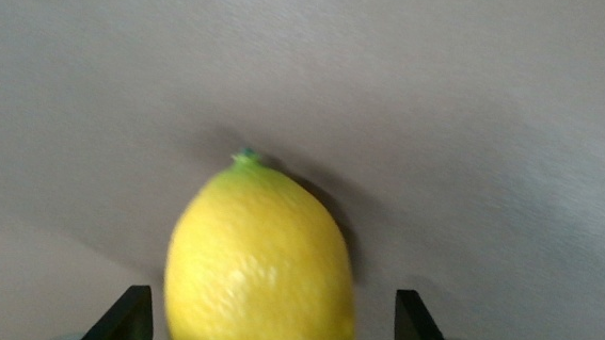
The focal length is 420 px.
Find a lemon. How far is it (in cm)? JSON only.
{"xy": [259, 289], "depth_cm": 11.8}
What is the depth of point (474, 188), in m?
0.155
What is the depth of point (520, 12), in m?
0.142
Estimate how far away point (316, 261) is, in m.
0.126
